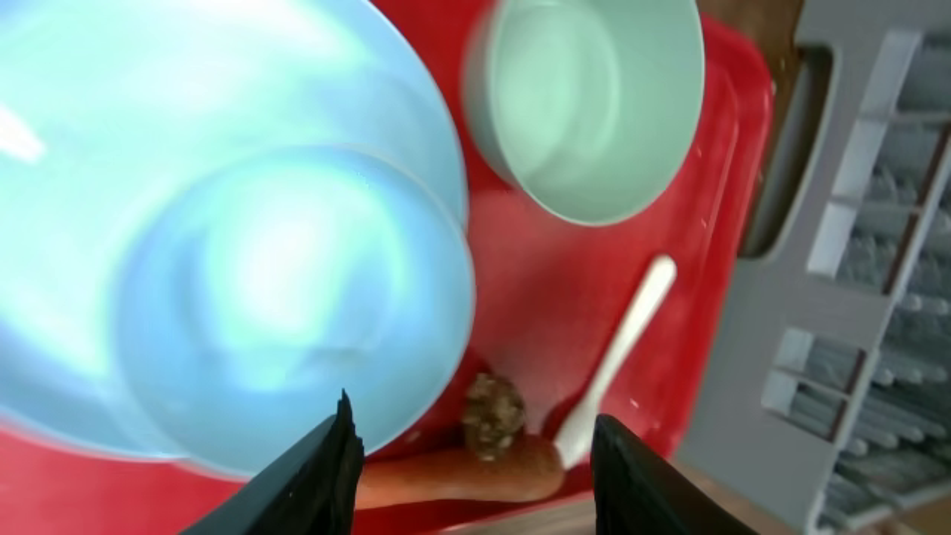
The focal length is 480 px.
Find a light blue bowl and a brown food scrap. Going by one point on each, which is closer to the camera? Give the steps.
Light blue bowl: at (294, 290), depth ≈ 20.5 cm
Brown food scrap: at (494, 416), depth ≈ 25.3 cm
Comparison: 20.5 < 25.3
Closer: light blue bowl
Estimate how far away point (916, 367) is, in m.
0.494
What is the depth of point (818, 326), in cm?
31.0
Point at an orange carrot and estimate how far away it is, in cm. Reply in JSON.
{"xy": [448, 474], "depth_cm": 24.8}
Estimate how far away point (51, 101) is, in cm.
15.2
